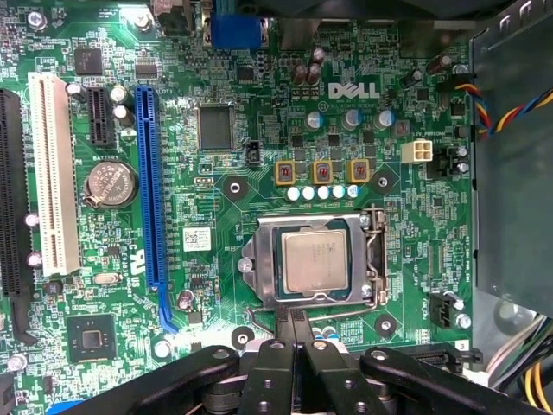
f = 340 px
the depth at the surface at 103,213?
0.162 m
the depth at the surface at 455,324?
0.184 m
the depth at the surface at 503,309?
0.198 m
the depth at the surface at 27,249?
0.152 m
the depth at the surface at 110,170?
0.155 m
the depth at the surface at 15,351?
0.160 m
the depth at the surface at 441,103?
0.177 m
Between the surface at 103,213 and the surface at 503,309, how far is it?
0.225 m
